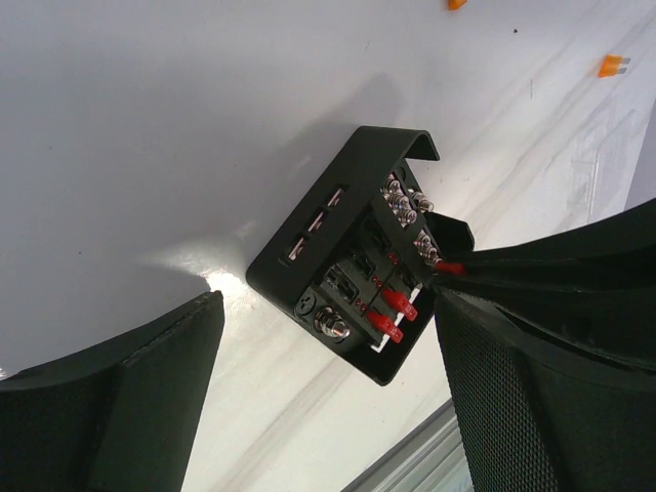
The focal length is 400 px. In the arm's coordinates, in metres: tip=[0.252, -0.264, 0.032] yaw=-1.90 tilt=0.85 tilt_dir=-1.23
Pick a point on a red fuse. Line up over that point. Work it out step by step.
Red fuse: at (397, 301)
Going straight down, the gripper lands at: (267, 269)
Error right in the image ≈ 0.048 m
Error up in the image ≈ -0.020 m
Image right, in the arm's axes = (cos(yaw), sin(yaw)) = (cos(-1.90), sin(-1.90)) = (-0.323, -0.946)
Image up, in the arm's axes = (-sin(yaw), cos(yaw)) = (0.946, -0.323)
Move = error right × image right + error up × image up = 0.048 × (-0.323, -0.946) + (-0.020) × (0.946, -0.323) = (-0.034, -0.039) m
New position = tip + move = (0.252, -0.264) + (-0.034, -0.039) = (0.218, -0.303) m
Length of the move = √((-0.034)² + (-0.039)²) = 0.052 m
Lined up already (within 0.02 m)? 0.052 ≥ 0.02, so no
